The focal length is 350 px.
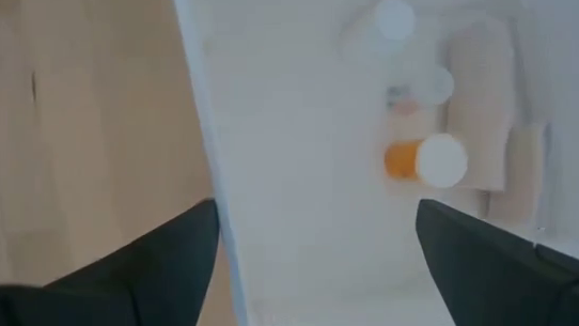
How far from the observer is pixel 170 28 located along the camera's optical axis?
1.009 feet

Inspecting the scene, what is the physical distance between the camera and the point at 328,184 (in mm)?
330

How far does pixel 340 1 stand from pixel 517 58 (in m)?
0.184

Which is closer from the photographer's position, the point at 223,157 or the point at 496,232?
the point at 496,232

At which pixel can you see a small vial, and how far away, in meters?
(421,83), 0.341 meters

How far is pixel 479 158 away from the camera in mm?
321

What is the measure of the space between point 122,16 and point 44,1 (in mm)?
62

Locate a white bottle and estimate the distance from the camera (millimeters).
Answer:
(393, 19), 284 millimeters

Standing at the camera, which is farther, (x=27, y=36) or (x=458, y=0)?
(x=458, y=0)

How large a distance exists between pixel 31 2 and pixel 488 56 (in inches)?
16.13

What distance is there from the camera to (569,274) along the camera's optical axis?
0.063m

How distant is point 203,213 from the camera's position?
0.331 ft

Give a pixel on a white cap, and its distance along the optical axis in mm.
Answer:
[425, 163], 293 mm

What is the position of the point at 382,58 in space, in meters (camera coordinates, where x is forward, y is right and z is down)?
(0.338, 0.090, -0.102)

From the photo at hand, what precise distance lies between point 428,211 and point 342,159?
0.235 m

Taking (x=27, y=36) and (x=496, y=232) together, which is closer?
(x=496, y=232)

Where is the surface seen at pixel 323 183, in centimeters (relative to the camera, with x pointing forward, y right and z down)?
(32.9, 3.1, 1.9)

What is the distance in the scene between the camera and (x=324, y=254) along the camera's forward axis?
32.6cm

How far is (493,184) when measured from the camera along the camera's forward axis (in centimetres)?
31.8

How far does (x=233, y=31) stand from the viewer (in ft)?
1.034
